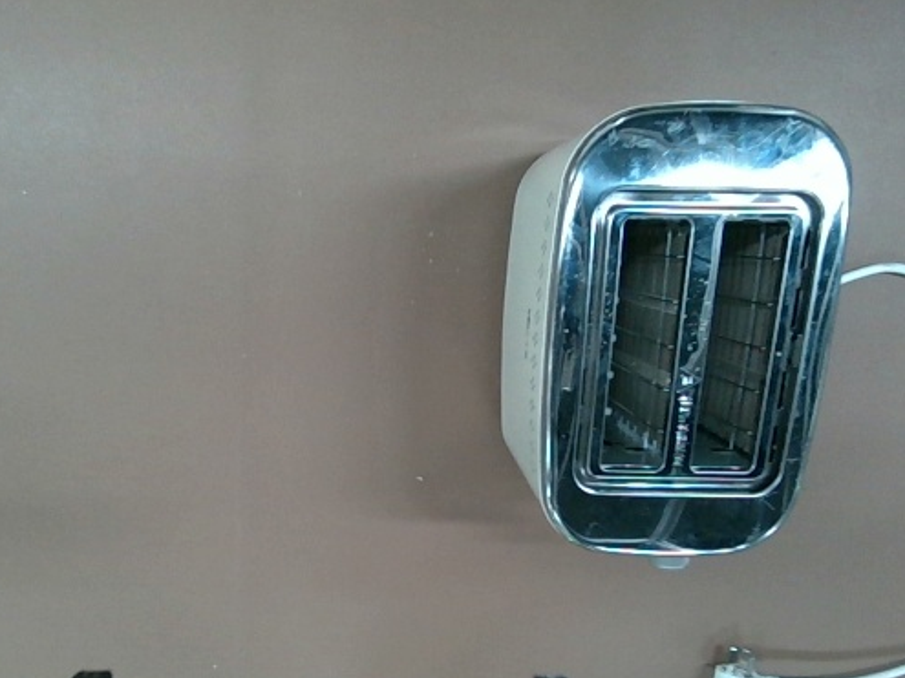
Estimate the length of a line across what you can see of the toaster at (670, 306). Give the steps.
Physical size ≈ 24.3 cm
Opposite edges: (645, 554), (691, 103)
Size in pixels = √((691 − 645)² + (554 − 103)²) = 453 px
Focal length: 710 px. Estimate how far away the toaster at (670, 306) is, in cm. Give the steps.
Distance = focal length × physical size ÷ size in pixels = 710 × 24.3 ÷ 453 = 38.1 cm
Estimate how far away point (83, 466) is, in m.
0.589
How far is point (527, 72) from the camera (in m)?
0.509
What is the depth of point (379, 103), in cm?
51.5
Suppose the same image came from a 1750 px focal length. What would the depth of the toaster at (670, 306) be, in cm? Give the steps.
Distance = focal length × physical size ÷ size in pixels = 1750 × 24.3 ÷ 453 = 93.9 cm
